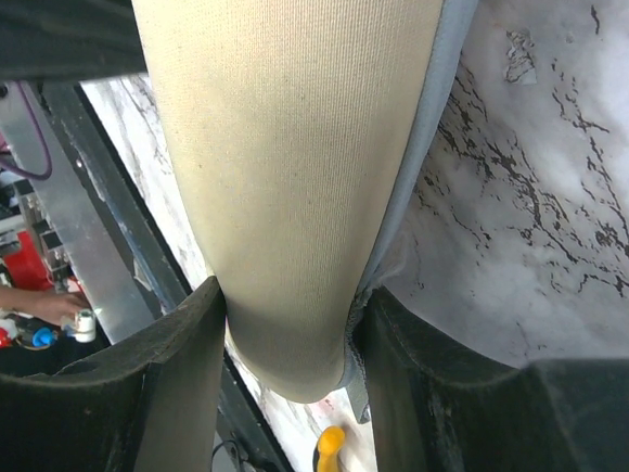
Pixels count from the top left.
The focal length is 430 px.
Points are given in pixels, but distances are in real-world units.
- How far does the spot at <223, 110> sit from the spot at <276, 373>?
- approx 8.3cm
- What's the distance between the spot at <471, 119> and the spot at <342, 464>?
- It comes to 20.9cm.
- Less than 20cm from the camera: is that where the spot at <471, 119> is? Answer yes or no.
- yes
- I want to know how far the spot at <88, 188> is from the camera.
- I'd say 43.9cm.
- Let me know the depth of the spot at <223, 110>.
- It's roughly 8.1cm from the lens.
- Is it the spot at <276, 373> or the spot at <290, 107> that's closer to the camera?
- Closer: the spot at <290, 107>
